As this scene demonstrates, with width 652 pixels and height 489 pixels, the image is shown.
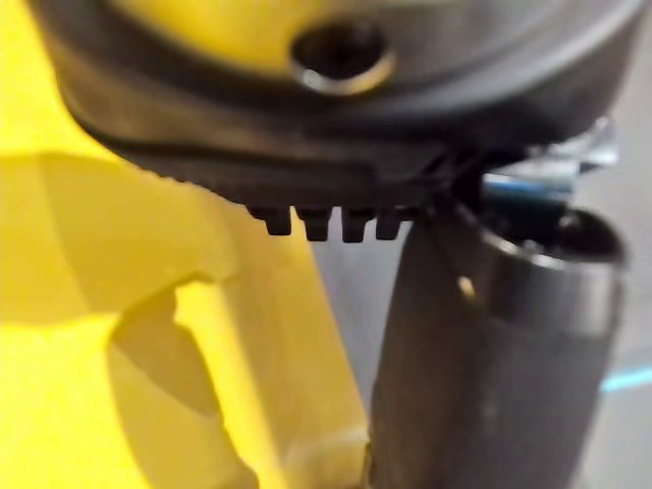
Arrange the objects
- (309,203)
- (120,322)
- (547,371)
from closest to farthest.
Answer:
(547,371) < (309,203) < (120,322)

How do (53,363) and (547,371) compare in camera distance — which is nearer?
(547,371)

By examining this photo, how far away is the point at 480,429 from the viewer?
5.7 cm

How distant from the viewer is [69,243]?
0.098 meters

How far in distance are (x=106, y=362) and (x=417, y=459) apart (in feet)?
0.327

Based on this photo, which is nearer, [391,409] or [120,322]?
[391,409]

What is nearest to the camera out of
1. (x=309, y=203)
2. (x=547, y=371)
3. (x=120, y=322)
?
(x=547, y=371)

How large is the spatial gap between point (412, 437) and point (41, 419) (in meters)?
0.097

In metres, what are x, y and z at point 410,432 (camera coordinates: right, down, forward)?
(0.016, 0.039, 0.070)

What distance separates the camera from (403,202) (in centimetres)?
6.8

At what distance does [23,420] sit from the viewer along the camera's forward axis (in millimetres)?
76

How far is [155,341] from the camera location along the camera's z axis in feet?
0.386

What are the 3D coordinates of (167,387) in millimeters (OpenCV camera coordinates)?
(-66, 49, 117)

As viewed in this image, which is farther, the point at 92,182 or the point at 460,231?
the point at 92,182

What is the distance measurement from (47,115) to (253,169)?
0.099 m

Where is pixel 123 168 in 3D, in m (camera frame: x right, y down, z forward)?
(-0.087, -0.037, 0.122)

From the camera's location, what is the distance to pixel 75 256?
99 millimetres

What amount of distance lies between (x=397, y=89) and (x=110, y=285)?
0.114m

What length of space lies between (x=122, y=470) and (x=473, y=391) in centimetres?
10.9

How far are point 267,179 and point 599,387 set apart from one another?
2.79 inches

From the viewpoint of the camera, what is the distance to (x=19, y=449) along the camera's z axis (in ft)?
0.242

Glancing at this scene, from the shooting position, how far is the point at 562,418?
54 millimetres

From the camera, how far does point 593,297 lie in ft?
0.151
